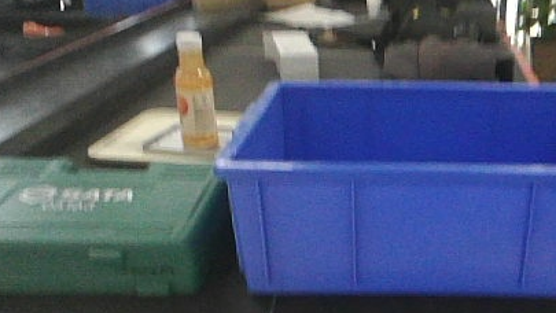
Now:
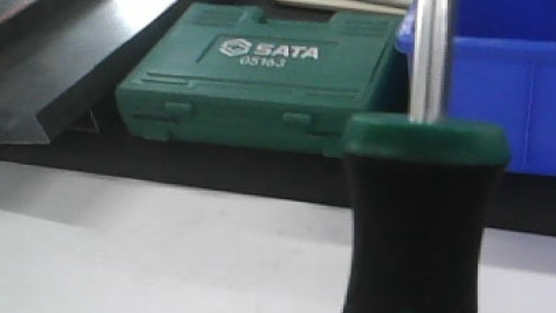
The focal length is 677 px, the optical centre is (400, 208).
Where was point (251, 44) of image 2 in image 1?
[56, 192]
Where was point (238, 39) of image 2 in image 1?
[41, 187]
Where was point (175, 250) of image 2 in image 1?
out of view
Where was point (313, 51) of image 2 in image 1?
[127, 193]
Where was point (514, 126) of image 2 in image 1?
[340, 247]
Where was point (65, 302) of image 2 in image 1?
out of view
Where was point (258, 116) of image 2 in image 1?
[60, 258]
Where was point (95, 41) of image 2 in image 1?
out of view
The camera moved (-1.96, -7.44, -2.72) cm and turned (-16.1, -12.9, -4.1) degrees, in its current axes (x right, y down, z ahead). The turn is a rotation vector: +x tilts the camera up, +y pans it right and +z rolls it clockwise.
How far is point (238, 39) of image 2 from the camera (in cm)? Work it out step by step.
In image 1: (41, 187)
Lens distortion: small
Without the rotation = (41, 187) rotated by (16.1, 12.9, 4.1) degrees = (215, -20)
Parallax in y = -20 − 39 = -59 px
Pixels from centre = -20 − 208 = -228 px
Depth = (focal length × move down − pixels from centre × move ahead) / parallax = (677 × (-7.44) − (-228) × (-2.72)) / (-59) = (-5036.88 − 620.16) / (-59) = -5657.04 / (-59) = 95.9 cm
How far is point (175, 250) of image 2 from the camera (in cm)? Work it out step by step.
In image 1: out of view, so can't triangulate
Depth ≈ 79.8 cm
